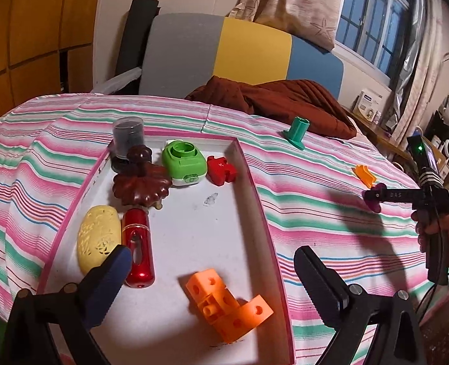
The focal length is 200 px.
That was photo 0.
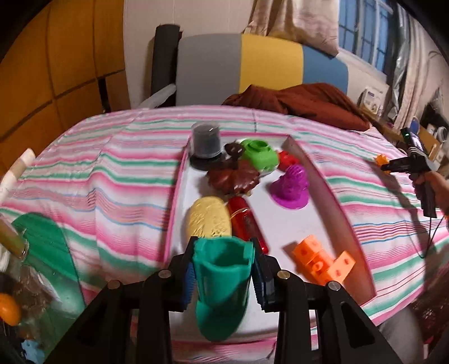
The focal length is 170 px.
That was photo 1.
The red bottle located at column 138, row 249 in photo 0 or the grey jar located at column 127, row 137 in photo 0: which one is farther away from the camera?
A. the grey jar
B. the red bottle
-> A. the grey jar
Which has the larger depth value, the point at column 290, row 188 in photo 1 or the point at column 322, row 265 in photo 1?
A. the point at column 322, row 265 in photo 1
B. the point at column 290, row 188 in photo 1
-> B. the point at column 290, row 188 in photo 1
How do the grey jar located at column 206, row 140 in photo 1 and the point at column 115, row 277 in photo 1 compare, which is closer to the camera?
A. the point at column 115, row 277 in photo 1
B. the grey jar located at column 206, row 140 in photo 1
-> A. the point at column 115, row 277 in photo 1
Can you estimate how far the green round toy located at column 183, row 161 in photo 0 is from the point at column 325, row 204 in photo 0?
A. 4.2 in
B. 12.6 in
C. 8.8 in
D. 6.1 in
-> C. 8.8 in
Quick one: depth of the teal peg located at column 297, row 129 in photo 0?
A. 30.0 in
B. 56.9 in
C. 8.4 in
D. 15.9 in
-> D. 15.9 in
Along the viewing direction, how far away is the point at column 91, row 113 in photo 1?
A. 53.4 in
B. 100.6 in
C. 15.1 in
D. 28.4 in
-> D. 28.4 in
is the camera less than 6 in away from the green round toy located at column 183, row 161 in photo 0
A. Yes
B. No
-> B. No
